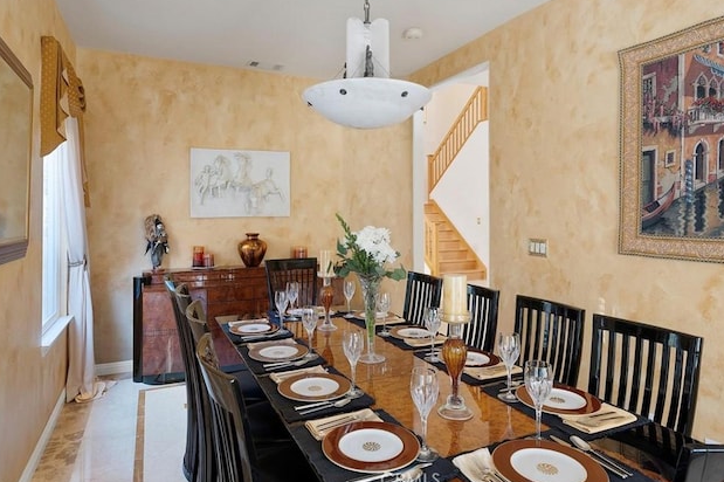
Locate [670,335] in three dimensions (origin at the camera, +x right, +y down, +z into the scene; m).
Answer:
(1.12, 0.34, 1.66)

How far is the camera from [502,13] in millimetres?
3432

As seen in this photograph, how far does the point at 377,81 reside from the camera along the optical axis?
2099 mm

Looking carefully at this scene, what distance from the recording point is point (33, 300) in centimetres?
267

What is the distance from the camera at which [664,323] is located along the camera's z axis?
2585mm

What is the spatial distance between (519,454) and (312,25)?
338 cm

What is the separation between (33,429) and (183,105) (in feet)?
9.87

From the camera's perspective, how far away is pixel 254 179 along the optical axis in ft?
15.6

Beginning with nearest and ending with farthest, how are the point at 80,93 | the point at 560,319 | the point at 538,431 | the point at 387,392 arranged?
the point at 538,431 → the point at 387,392 → the point at 560,319 → the point at 80,93

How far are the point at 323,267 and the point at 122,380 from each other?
2.43m

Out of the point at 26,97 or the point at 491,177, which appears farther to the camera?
the point at 491,177

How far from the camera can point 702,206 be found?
239 cm

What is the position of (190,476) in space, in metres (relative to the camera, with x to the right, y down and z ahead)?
(-0.90, 1.23, 2.40)

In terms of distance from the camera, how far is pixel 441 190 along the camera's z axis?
8.68 m

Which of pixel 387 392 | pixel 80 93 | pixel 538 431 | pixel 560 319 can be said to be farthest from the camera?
pixel 80 93

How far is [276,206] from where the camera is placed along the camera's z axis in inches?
191

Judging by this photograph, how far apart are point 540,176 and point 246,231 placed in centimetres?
288

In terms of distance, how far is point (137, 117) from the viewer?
430 cm

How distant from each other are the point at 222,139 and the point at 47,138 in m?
2.02

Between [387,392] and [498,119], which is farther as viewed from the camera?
[498,119]

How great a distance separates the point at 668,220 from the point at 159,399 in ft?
12.2

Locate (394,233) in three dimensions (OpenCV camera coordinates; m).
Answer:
(0.37, -0.09, 5.17)

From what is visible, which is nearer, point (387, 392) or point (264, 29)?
point (387, 392)
